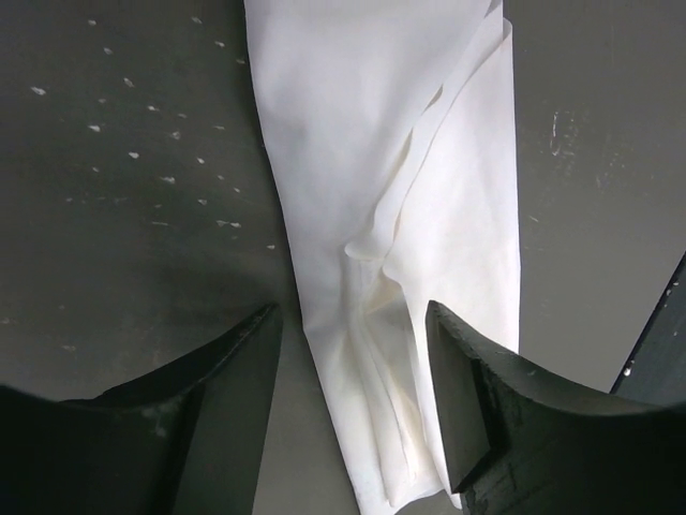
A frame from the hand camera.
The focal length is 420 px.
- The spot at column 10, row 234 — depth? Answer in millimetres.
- Roughly 120 millimeters.
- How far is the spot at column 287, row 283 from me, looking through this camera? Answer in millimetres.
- Roughly 150 millimeters.
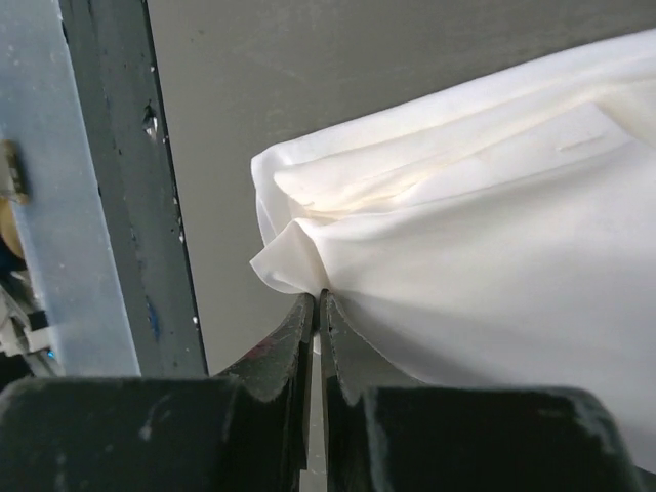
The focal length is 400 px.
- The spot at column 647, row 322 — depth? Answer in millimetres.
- Roughly 85 millimeters.
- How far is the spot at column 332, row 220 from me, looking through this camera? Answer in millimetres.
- Roughly 138 millimeters.
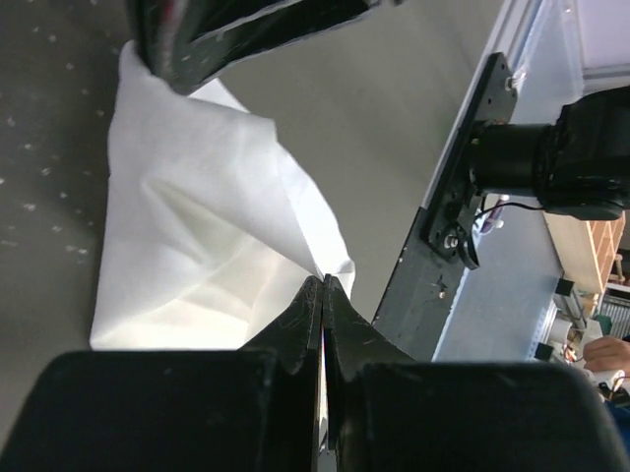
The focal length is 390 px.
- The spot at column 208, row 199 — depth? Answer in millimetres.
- Roughly 118 millimeters.
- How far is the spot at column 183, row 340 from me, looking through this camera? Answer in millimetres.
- Roughly 185 millimeters.
